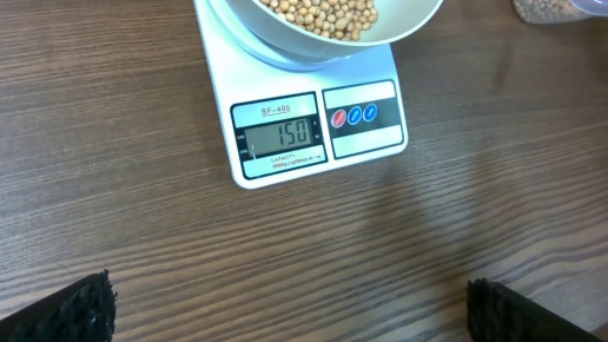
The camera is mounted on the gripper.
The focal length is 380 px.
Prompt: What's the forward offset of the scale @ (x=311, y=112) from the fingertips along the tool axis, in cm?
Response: 20.9

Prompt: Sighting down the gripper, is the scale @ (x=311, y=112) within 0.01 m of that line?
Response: No.

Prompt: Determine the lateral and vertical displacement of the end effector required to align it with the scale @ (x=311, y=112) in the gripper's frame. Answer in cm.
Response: right by 0.8, down by 2.3

